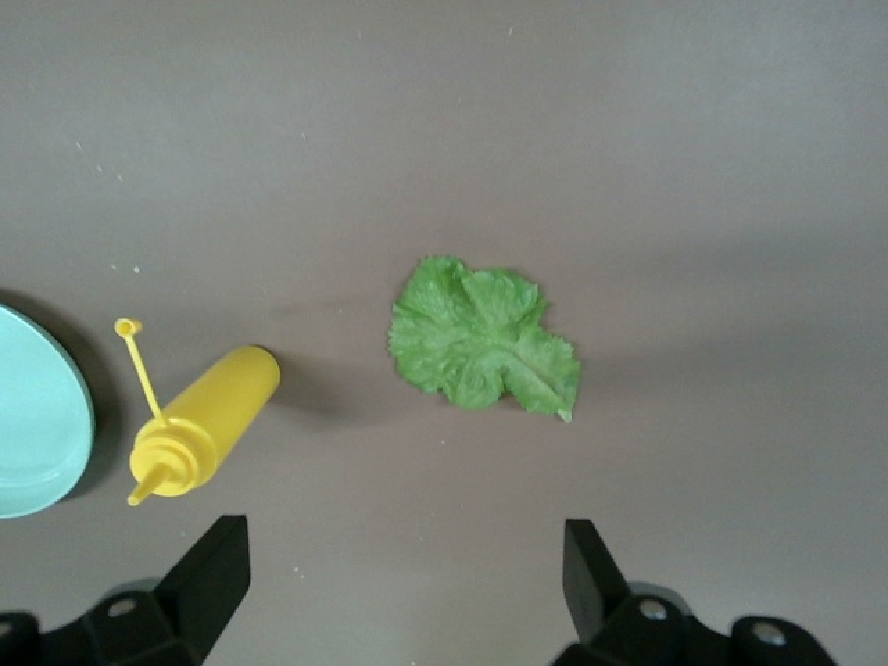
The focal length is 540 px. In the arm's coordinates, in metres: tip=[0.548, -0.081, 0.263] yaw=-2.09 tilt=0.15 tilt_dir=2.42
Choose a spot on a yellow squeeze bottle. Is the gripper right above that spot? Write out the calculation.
Yellow squeeze bottle: pixel (183, 444)
Where the gripper would land: (439, 325)
Gap right in the picture ≈ -0.136 m
Gap up in the picture ≈ -0.033 m
Picture right, in the arm's axes = (cos(yaw), sin(yaw)) = (cos(-2.09), sin(-2.09)) = (-0.496, -0.868)
Picture up, in the arm's axes = (-sin(yaw), cos(yaw)) = (0.868, -0.496)
Move = gap right * picture right + gap up * picture up = -0.136 * (-0.496, -0.868) + (-0.033) * (0.868, -0.496) = (0.039, 0.134) m
Target = tip + move = (0.548, -0.081) + (0.039, 0.134) = (0.587, 0.053) m
Distance to move = sqrt(0.039^2 + 0.134^2) = 0.140 m
Lined up (within 0.02 m)? 0.140 >= 0.02, so no
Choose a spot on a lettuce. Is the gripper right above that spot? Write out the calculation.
Lettuce: pixel (466, 339)
Where the gripper would land: (439, 325)
Gap right in the picture ≈ 0.021 m
Gap up in the picture ≈ -0.010 m
Picture right, in the arm's axes = (cos(yaw), sin(yaw)) = (cos(-2.09), sin(-2.09)) = (-0.496, -0.868)
Picture up, in the arm's axes = (-sin(yaw), cos(yaw)) = (0.868, -0.496)
Move = gap right * picture right + gap up * picture up = 0.021 * (-0.496, -0.868) + (-0.010) * (0.868, -0.496) = (-0.019, -0.013) m
Target = tip + move = (0.548, -0.081) + (-0.019, -0.013) = (0.529, -0.094) m
Distance to move = sqrt((-0.019)^2 + (-0.013)^2) = 0.023 m
Lined up (within 0.02 m)? 0.023 >= 0.02, so no
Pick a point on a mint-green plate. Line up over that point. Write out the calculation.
Mint-green plate: pixel (47, 426)
Where the gripper would land: (439, 325)
Gap right in the picture ≈ -0.335 m
Gap up in the picture ≈ -0.090 m
Picture right, in the arm's axes = (cos(yaw), sin(yaw)) = (cos(-2.09), sin(-2.09)) = (-0.496, -0.868)
Picture up, in the arm's axes = (-sin(yaw), cos(yaw)) = (0.868, -0.496)
Move = gap right * picture right + gap up * picture up = -0.335 * (-0.496, -0.868) + (-0.090) * (0.868, -0.496) = (0.088, 0.335) m
Target = tip + move = (0.548, -0.081) + (0.088, 0.335) = (0.636, 0.254) m
Distance to move = sqrt(0.088^2 + 0.335^2) = 0.346 m
Lined up to begin with (within 0.02 m)? 0.346 >= 0.02, so no
